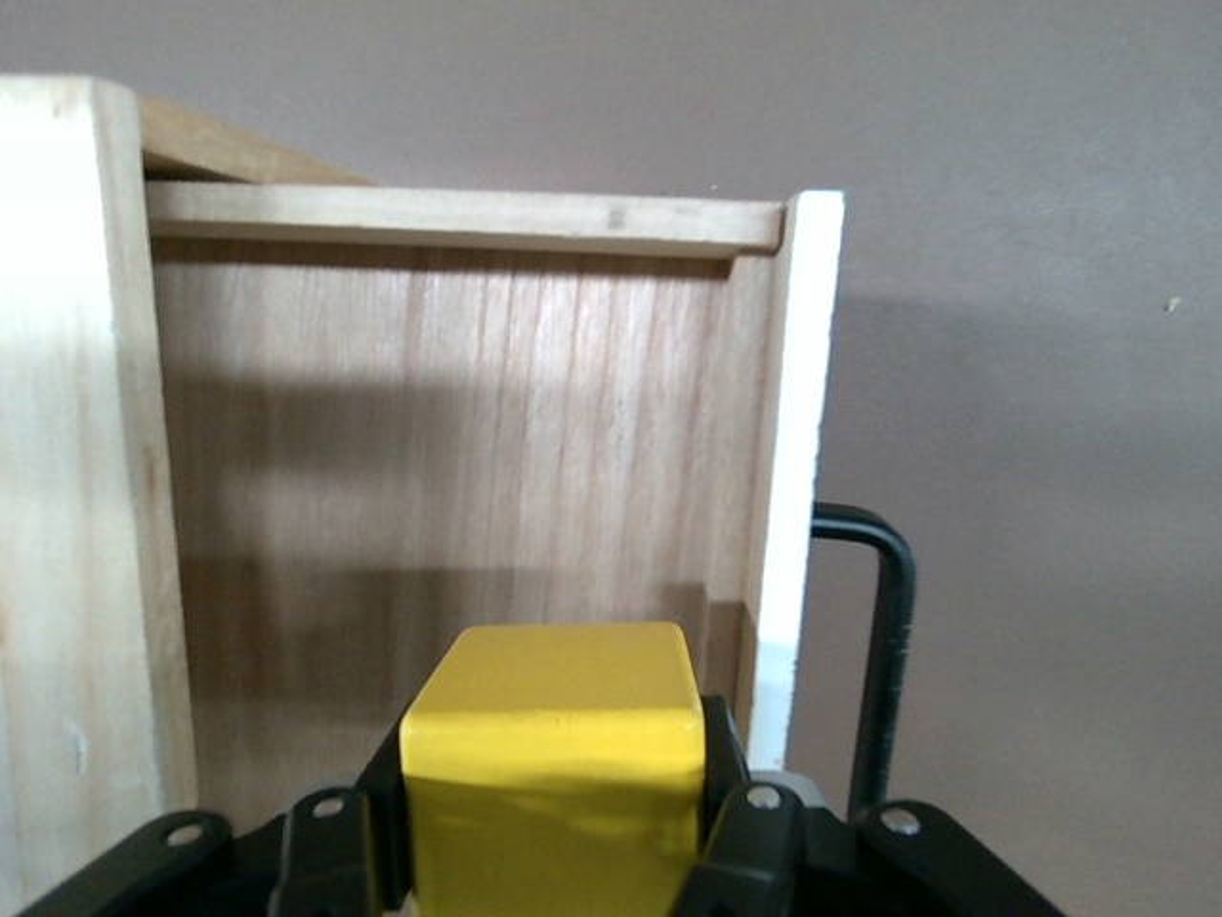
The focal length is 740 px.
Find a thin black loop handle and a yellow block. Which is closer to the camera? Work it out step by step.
Thin black loop handle: at (833, 524), depth ≈ 19.3 cm
Yellow block: at (554, 736), depth ≈ 12.1 cm
Compare the depths: 12.1 < 19.3
Closer to the camera: yellow block
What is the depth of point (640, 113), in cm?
32.4
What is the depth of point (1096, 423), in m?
0.321
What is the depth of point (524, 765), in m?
0.120
